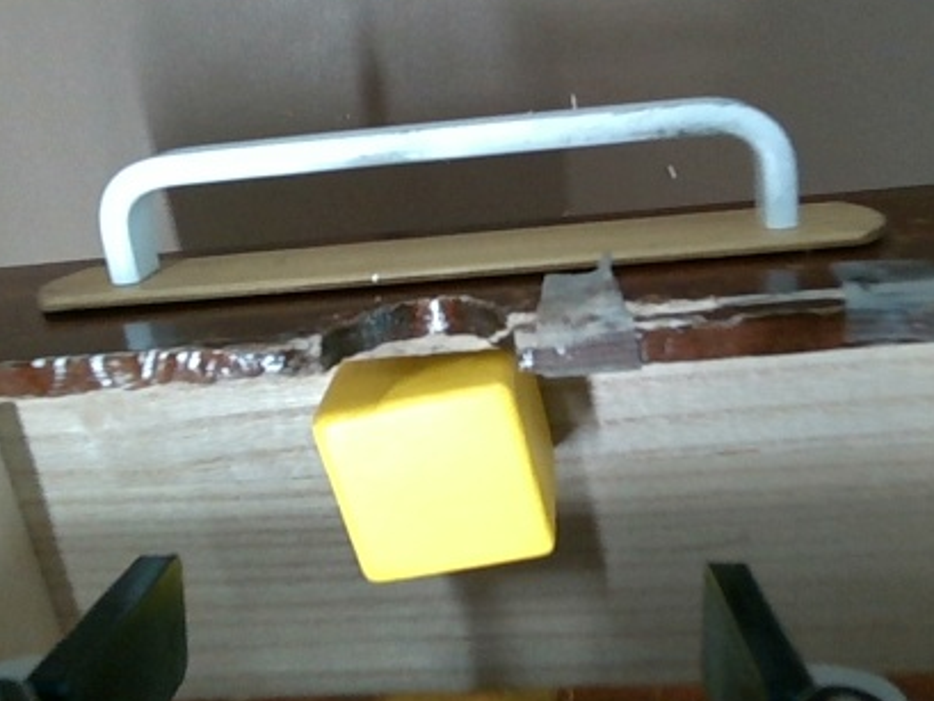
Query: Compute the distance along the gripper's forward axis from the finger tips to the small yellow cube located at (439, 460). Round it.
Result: The small yellow cube located at (439, 460) is 5 cm ahead.
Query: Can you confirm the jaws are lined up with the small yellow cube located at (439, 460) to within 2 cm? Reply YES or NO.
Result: YES
